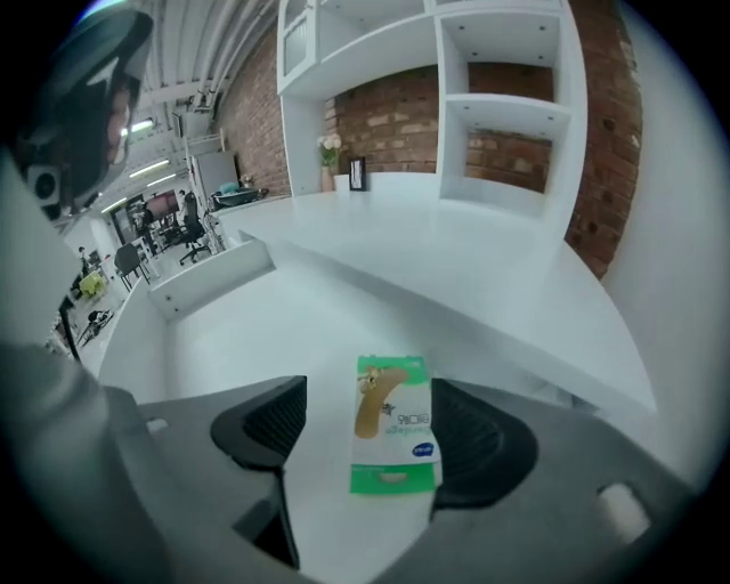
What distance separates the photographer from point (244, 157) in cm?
170.3

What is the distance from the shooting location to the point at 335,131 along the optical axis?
2.613 feet

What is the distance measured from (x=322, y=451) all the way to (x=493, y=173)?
2.772 ft

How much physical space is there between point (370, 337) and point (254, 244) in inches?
13.26

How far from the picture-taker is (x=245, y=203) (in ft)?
3.896

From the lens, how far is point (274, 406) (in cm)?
5.9

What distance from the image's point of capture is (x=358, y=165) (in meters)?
0.701

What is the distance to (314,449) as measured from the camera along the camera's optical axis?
11.3 cm

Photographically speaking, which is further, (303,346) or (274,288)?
(274,288)

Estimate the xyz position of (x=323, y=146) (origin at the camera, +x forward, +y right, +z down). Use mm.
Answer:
(721, -220, -750)

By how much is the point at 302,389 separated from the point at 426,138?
34.99 inches

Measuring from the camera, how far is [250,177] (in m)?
1.771

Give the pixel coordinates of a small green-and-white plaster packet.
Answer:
(392, 428)

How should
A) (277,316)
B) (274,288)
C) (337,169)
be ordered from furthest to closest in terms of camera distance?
(337,169) > (274,288) > (277,316)

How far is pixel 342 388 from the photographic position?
0.162m

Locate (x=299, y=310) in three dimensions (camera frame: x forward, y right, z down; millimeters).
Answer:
(262, -105, 29)

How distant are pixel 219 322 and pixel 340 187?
88.8cm

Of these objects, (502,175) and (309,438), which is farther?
(502,175)
